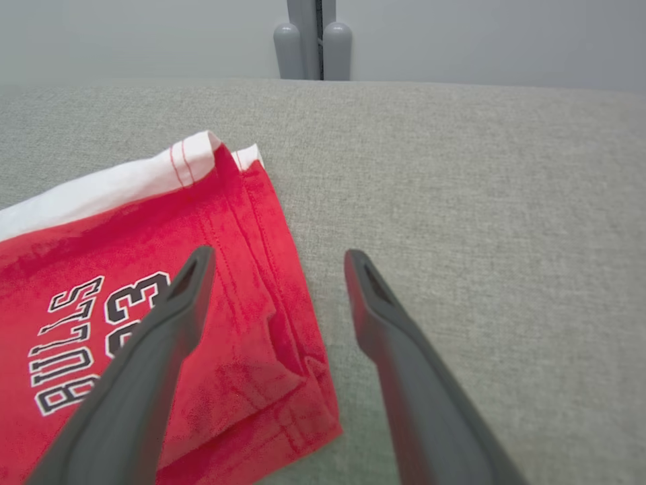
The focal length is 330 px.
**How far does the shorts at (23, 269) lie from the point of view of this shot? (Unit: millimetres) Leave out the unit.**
141

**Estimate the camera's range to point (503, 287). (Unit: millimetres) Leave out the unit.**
149

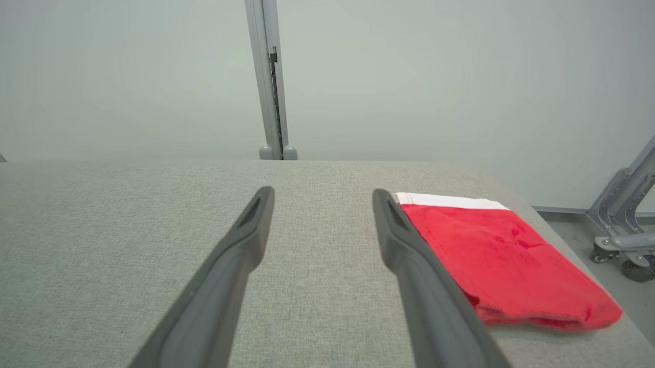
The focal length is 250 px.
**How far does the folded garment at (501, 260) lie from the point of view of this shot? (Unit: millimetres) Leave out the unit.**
224

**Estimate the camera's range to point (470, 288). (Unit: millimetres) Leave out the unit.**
186

